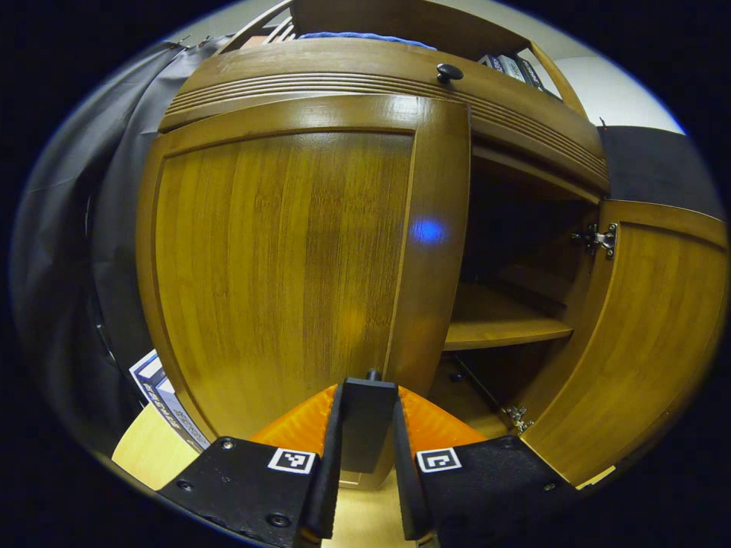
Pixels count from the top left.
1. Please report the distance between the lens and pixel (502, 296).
Approximately 40 cm.
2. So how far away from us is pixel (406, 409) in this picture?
Approximately 10 cm.
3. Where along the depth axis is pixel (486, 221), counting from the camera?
Approximately 45 cm.
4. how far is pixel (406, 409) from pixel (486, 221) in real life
Approximately 46 cm.
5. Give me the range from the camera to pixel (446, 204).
Approximately 12 cm.
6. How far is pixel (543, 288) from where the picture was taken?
Approximately 32 cm.
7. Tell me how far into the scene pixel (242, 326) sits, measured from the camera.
Approximately 16 cm.
